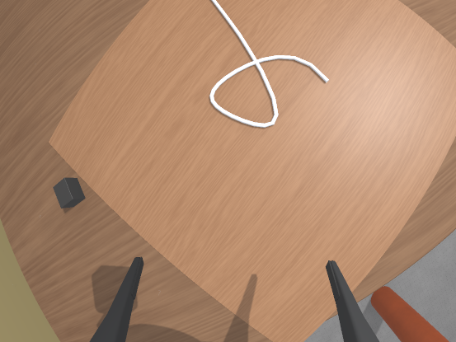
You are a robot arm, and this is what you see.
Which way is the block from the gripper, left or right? left
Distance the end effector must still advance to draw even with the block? 10.3 cm
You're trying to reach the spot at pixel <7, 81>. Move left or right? left
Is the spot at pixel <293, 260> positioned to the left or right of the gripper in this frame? right
